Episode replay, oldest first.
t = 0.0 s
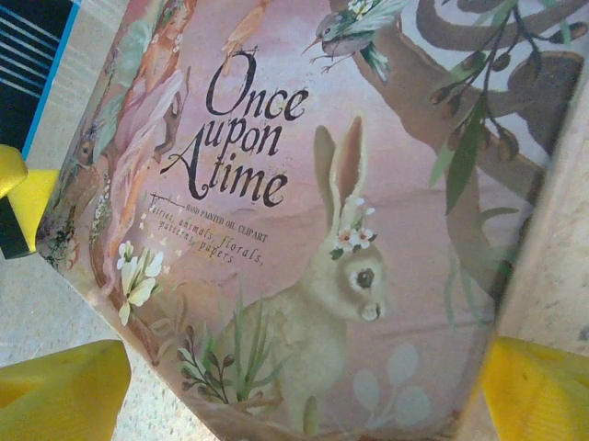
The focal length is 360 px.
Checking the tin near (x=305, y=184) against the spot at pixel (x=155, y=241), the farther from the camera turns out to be the spot at pixel (x=155, y=241).
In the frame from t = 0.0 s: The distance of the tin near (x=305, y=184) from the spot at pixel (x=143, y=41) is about 6.0 inches.
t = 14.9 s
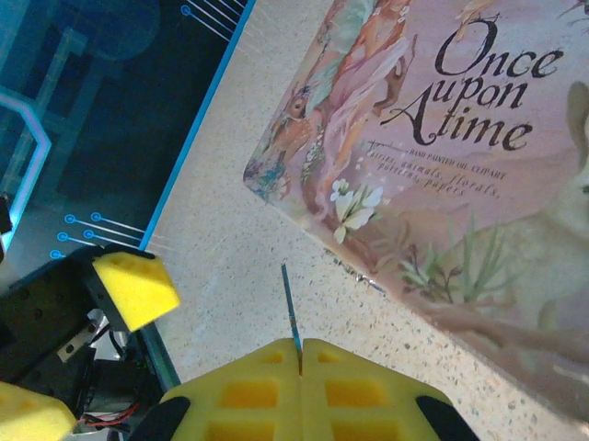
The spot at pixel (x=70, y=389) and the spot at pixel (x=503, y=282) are 18.1 inches apart.
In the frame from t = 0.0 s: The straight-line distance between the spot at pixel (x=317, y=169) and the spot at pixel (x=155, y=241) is 3.1 inches.
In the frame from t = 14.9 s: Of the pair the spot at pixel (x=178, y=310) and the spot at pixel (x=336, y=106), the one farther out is the spot at pixel (x=178, y=310).
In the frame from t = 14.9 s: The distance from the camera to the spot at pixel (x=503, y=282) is 4.5 inches.
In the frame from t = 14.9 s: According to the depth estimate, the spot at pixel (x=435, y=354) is 8.3 inches from the camera.
